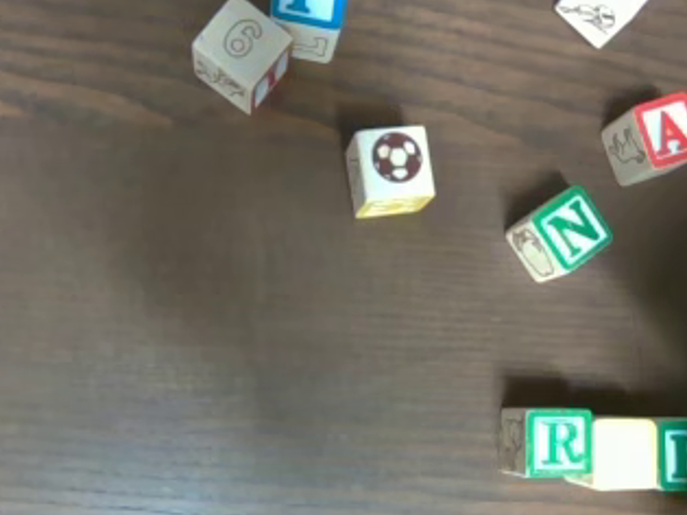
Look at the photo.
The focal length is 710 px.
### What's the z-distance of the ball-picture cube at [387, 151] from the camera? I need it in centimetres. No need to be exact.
29 centimetres

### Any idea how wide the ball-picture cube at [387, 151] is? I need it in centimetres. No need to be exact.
3 centimetres

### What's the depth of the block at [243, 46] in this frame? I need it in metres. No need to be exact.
0.29 metres

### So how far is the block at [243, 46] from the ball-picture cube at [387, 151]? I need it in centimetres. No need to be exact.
7 centimetres

